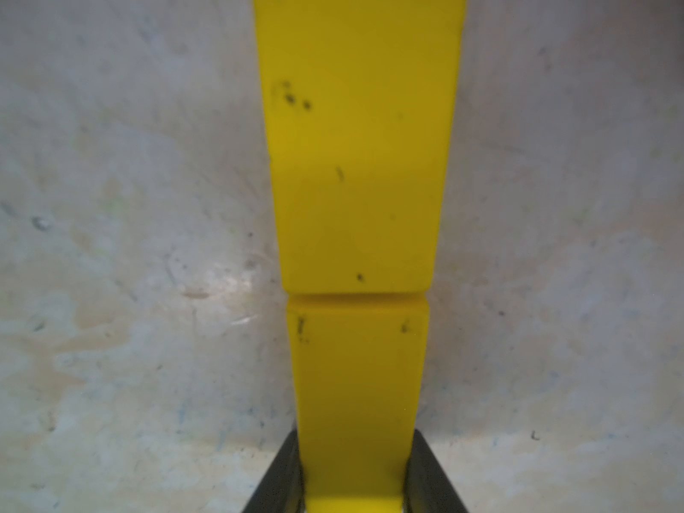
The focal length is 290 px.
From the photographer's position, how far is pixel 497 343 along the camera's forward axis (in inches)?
2.99

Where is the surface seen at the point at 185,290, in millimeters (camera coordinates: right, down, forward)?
(-37, 7, 70)

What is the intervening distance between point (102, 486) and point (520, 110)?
0.517ft

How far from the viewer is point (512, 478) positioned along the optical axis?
0.099 metres

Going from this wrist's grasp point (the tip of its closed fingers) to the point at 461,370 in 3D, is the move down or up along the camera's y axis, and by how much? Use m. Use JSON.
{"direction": "up", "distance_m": 0.023}

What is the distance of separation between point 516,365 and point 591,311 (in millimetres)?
23

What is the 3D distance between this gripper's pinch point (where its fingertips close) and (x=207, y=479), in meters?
0.054

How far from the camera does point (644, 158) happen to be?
57 millimetres

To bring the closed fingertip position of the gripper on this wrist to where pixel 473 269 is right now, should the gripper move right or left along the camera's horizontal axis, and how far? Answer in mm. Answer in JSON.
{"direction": "right", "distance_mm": 26}

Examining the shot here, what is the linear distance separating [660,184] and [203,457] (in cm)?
14.0

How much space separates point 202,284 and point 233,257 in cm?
1.1

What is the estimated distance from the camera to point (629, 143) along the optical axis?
2.21 inches

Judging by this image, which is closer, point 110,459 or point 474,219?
point 474,219

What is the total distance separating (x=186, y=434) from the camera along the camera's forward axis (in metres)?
0.089

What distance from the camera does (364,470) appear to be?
7.2 centimetres

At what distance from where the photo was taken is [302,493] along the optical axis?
77 millimetres

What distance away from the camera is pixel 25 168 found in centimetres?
6.0

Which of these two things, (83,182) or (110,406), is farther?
(110,406)

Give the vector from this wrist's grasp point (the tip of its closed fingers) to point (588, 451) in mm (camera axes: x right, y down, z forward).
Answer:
(80, 10, 0)

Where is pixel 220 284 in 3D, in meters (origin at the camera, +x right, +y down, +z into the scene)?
(-0.028, 0.006, 0.069)

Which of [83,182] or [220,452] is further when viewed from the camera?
[220,452]

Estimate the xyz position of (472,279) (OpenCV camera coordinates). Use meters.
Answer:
(0.032, 0.005, 0.068)

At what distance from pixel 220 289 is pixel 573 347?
95mm

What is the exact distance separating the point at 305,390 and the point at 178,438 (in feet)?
0.182

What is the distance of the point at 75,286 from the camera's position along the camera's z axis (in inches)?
2.75
